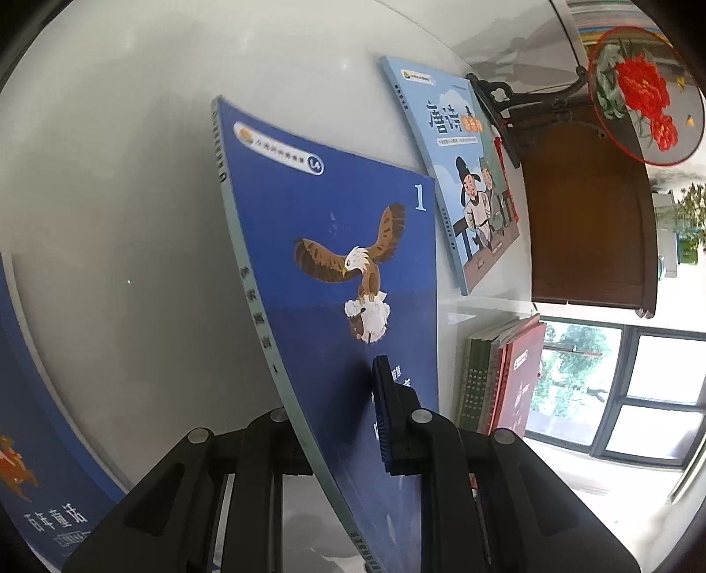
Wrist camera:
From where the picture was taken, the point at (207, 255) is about 99 mm away.
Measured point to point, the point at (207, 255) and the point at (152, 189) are 38 mm apart.
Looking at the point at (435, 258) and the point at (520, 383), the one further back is the point at (520, 383).
